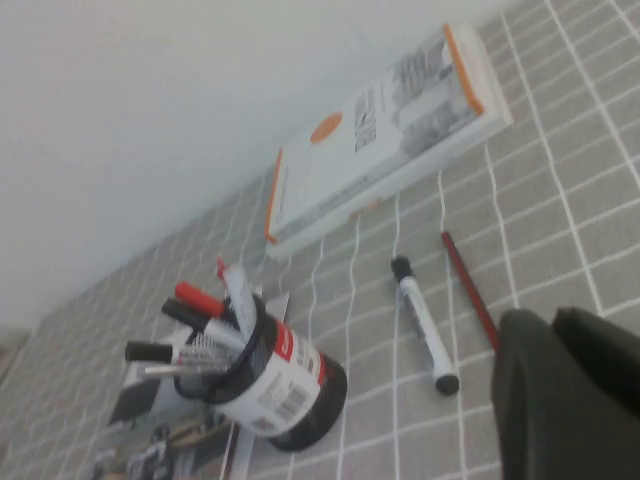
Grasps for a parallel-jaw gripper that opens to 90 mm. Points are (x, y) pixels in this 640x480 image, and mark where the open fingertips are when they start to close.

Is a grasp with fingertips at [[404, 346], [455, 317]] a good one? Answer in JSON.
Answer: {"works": true}

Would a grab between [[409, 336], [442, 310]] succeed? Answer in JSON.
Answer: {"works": true}

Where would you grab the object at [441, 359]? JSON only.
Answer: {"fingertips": [[405, 332], [444, 305]]}

